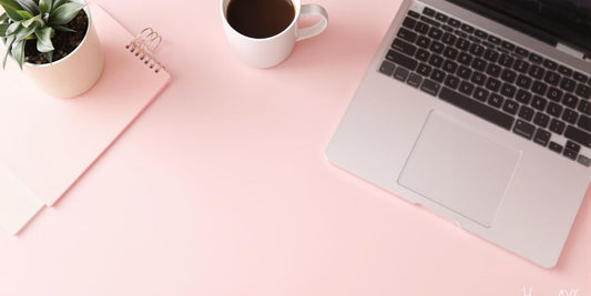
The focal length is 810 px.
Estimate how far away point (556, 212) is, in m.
0.884
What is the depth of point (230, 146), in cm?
91.0
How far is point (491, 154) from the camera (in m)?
0.904
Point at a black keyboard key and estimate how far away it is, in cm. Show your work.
Location: (477, 108)
Edge pixels: (440, 92), (512, 124)
Span in pixels = sqrt((512 - 440)^2 + (124 - 92)^2) = 79 px
Real span ≈ 8.9 cm
Depth = focal length * real span / span in pixels = 810 * 8.9 / 79 = 91.3 cm
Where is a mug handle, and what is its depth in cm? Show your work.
Location: (316, 26)
Edge pixels: (304, 39), (319, 6)
Span in pixels = sqrt((319 - 304)^2 + (39 - 6)^2) = 36 px
Real span ≈ 4.1 cm
Depth = focal length * real span / span in pixels = 810 * 4.1 / 36 = 92.2 cm
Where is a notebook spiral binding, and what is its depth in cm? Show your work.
Location: (146, 48)
Edge pixels: (142, 30), (156, 72)
Span in pixels = sqrt((156 - 142)^2 + (72 - 30)^2) = 44 px
Real span ≈ 5.2 cm
Depth = focal length * real span / span in pixels = 810 * 5.2 / 44 = 95.7 cm
